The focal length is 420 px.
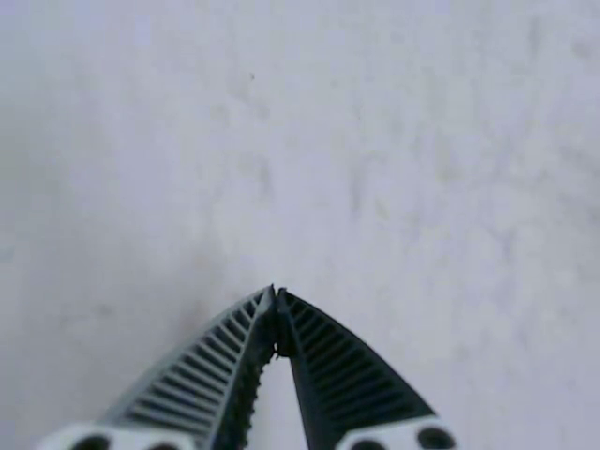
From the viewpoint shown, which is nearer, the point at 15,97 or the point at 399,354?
the point at 399,354

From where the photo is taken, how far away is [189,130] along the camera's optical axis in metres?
0.150

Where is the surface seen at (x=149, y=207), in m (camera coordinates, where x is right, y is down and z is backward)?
(-0.051, -0.007, -0.144)

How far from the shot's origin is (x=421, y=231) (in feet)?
0.457

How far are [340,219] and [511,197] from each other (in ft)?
0.187

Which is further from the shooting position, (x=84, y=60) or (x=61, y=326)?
(x=84, y=60)

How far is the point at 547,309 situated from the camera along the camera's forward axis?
132mm

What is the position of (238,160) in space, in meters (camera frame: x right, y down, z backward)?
(-0.021, -0.023, -0.147)

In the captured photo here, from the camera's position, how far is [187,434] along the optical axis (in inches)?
2.98

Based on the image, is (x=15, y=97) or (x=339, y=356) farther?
(x=15, y=97)

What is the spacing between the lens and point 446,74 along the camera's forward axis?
152mm

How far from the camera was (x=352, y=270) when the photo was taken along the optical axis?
137 mm

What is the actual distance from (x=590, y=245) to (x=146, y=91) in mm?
159

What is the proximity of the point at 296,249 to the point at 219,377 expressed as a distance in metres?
0.057

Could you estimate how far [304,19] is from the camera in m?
0.159

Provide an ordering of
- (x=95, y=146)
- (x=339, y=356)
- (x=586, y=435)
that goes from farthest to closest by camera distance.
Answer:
1. (x=95, y=146)
2. (x=586, y=435)
3. (x=339, y=356)

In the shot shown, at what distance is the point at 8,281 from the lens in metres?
0.140

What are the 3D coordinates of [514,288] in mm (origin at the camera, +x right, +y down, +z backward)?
(68, 19, -134)

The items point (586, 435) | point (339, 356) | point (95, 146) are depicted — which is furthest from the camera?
point (95, 146)

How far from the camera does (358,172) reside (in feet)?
0.474

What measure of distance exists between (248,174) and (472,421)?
0.341ft

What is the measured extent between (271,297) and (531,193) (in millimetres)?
93

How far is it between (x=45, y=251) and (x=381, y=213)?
0.369 ft
